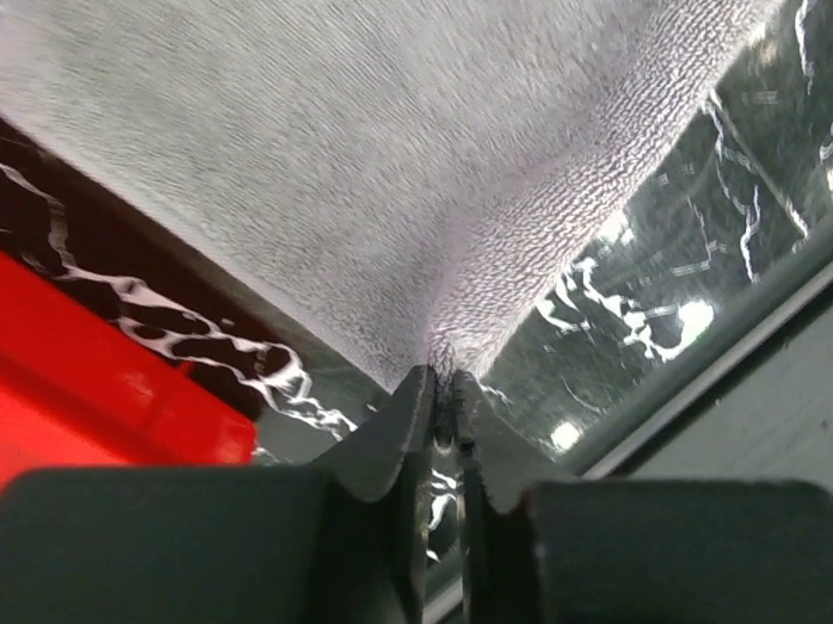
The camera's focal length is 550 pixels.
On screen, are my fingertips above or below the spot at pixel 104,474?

The fingertips appear above the spot at pixel 104,474 in the photo.

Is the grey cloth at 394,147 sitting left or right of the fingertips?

That's left.

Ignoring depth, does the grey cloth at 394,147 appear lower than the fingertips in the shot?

No.

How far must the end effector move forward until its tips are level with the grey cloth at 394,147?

I'd say 8.6 centimetres.

